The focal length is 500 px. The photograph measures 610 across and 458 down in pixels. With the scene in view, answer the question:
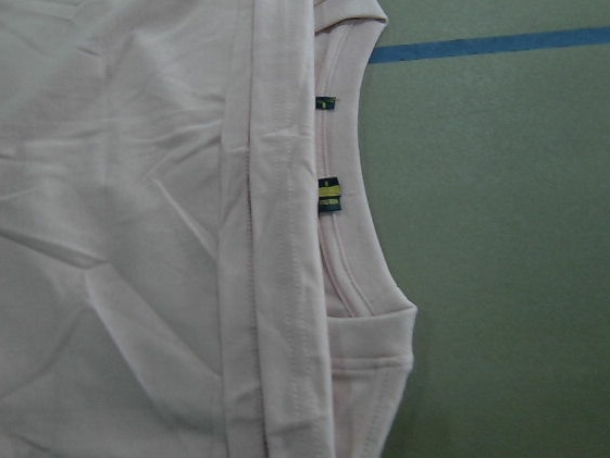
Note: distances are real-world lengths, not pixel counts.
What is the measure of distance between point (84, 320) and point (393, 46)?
199mm

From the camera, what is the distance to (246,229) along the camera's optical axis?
227 millimetres

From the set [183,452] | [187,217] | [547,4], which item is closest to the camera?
[183,452]

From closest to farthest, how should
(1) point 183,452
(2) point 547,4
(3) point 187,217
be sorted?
(1) point 183,452, (3) point 187,217, (2) point 547,4

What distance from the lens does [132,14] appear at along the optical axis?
280 mm

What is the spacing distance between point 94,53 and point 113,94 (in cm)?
3.1

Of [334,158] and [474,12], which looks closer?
[334,158]

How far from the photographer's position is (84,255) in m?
0.232

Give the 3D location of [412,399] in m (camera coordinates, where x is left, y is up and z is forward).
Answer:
(-0.042, -0.067, 0.198)

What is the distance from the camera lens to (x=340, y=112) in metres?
0.247

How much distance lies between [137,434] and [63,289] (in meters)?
0.073

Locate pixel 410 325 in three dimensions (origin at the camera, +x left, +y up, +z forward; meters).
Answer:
(-0.043, -0.039, 0.204)

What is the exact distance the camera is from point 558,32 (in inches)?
9.84

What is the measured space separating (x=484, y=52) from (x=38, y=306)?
0.800ft

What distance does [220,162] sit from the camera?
0.241 meters

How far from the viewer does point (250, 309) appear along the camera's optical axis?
0.214 meters

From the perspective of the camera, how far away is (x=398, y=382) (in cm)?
19.8

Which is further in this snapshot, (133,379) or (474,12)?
(474,12)

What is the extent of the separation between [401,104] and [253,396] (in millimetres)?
151

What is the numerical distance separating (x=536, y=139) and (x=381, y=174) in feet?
0.240

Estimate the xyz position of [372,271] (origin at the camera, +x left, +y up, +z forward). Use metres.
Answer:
(-0.029, -0.018, 0.216)

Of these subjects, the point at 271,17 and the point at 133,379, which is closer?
the point at 133,379

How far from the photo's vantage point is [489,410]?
0.636 ft
